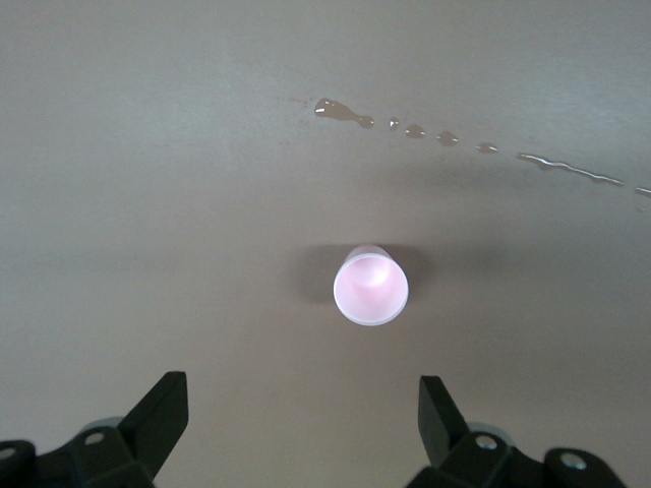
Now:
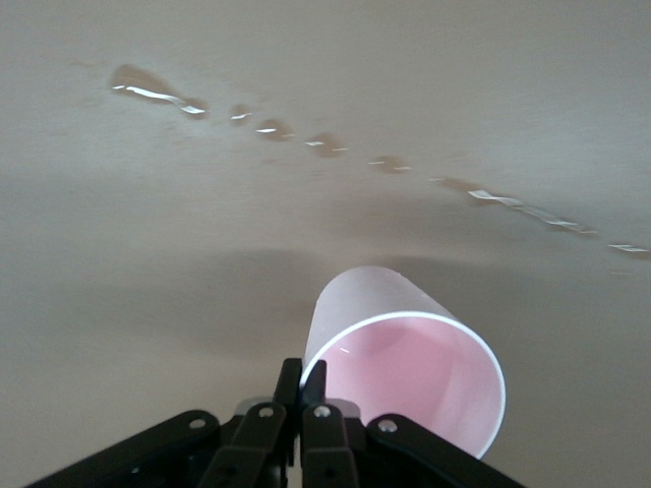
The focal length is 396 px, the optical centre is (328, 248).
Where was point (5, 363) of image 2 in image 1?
[250, 286]
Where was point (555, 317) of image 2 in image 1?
[597, 239]
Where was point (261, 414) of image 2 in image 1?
on the gripper
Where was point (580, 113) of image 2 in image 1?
[612, 105]
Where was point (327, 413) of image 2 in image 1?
on the gripper
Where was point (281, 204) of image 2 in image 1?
[418, 177]
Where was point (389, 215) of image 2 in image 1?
[486, 179]
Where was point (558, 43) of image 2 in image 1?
[597, 61]
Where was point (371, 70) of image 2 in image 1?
[475, 90]
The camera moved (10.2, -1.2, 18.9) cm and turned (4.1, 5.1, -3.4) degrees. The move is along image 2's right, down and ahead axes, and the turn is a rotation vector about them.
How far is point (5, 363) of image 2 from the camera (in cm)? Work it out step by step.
Match in image 1: (250, 286)
Lens distortion: small
Corrected for the turn = (250, 286) rotated by (-4.1, -5.1, 3.4) degrees = (209, 310)
Parallax in x = 209 - 5 = 204 px
Pixels from centre = 209 - 328 = -119 px
Depth = (focal length * move right - pixels from centre * move ahead) / parallax = (396 * 10.2 - (-119) * 18.9) / 204 = (4039.2 - (-2249.1)) / 204 = 6288.3 / 204 = 30.8 cm
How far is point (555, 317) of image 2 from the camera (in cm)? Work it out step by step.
Match in image 1: (597, 239)
Lens distortion: small
Corrected for the turn = (597, 239) rotated by (-4.1, -5.1, 3.4) degrees = (548, 281)
Parallax in y = 281 - 317 = -36 px
Pixels from centre = 281 - 248 = 33 px
Depth = (focal length * move down - pixels from centre * move ahead) / parallax = (396 * (-1.2) - 33 * 18.9) / (-36) = (-475.2 - 623.7) / (-36) = -1098.9 / (-36) = 30.5 cm
